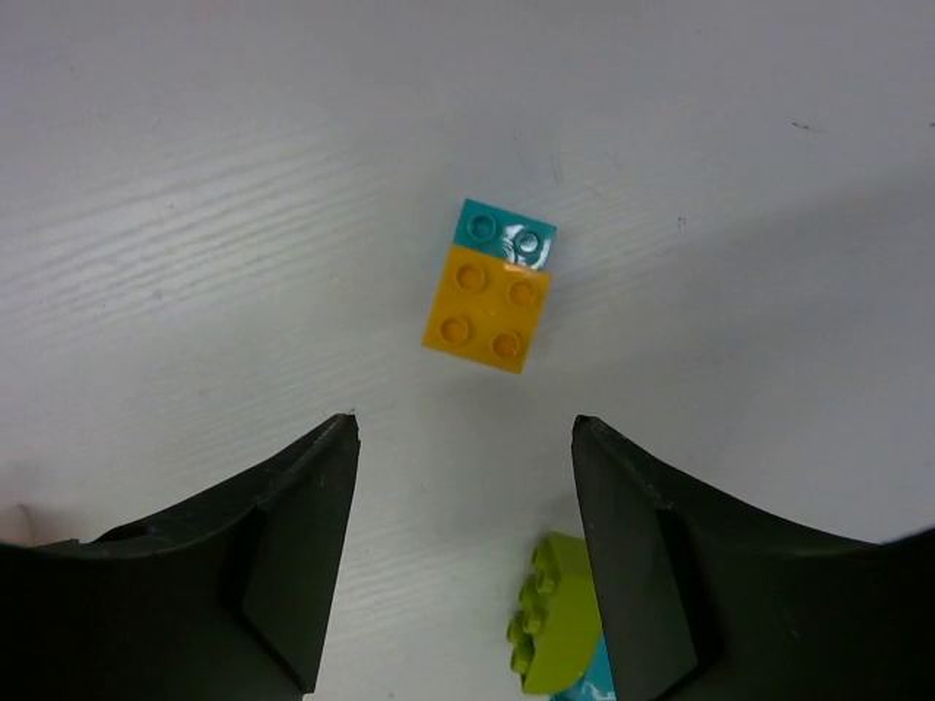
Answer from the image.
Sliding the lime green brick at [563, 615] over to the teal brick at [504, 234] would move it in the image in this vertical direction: up.
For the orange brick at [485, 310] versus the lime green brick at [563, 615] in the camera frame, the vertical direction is up.
